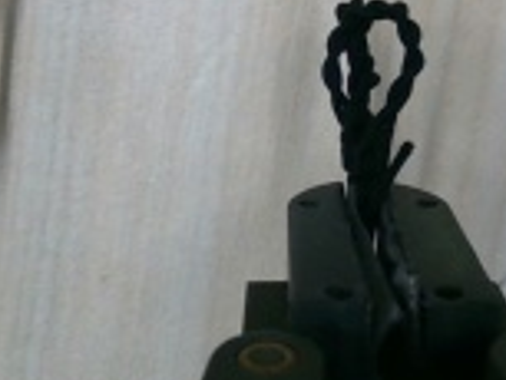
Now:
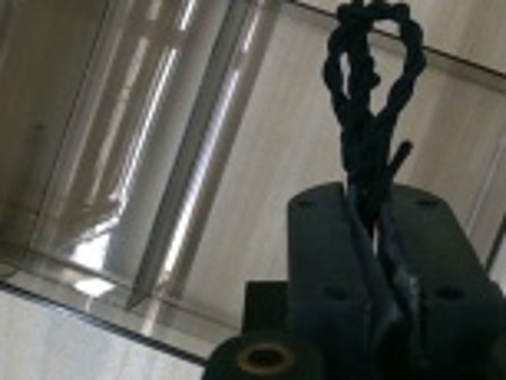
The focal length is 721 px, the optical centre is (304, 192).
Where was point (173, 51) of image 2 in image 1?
out of view
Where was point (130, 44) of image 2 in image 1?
out of view
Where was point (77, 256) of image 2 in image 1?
out of view
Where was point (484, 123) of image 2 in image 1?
out of view
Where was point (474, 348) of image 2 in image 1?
on the gripper
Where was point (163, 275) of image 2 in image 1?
out of view
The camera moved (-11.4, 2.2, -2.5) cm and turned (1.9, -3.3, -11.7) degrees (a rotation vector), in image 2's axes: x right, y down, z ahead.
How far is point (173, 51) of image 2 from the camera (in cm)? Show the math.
In image 1: out of view, so can't triangulate
Depth by eye ≈ 16.6 cm
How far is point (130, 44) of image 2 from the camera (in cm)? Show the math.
In image 1: out of view, so can't triangulate
Depth by eye ≈ 16.7 cm
